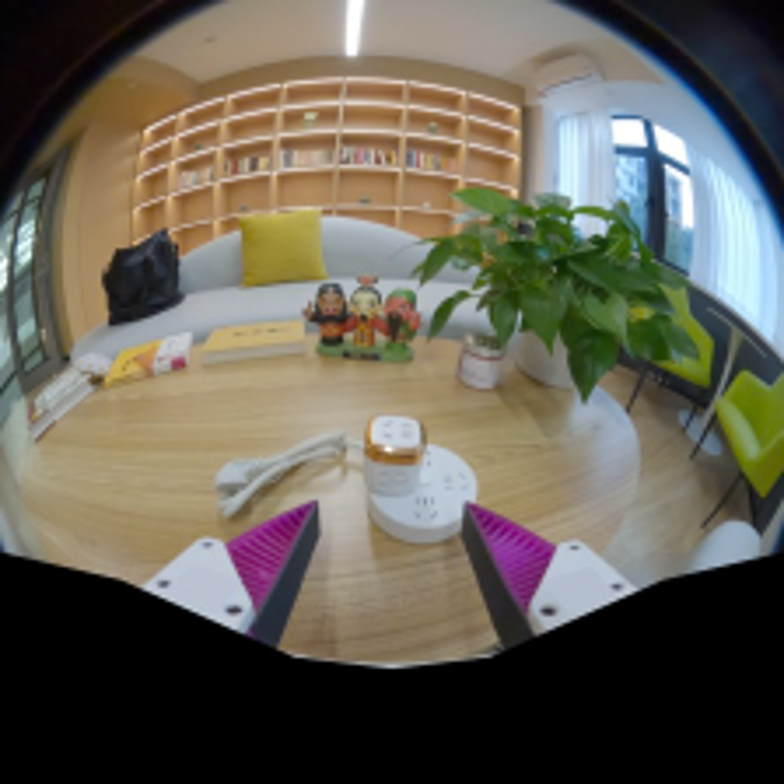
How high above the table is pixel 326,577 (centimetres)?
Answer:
roughly 0.0 cm
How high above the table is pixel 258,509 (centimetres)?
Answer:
roughly 0.0 cm
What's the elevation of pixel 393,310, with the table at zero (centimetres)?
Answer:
roughly 8.7 cm
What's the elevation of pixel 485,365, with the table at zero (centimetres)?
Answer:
roughly 4.2 cm
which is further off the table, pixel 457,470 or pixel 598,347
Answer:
pixel 598,347
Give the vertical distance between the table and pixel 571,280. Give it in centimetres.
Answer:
roughly 20.2 cm
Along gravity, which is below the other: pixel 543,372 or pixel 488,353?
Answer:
pixel 543,372
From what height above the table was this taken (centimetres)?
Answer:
roughly 23.4 cm
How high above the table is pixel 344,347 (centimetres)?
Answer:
roughly 1.5 cm
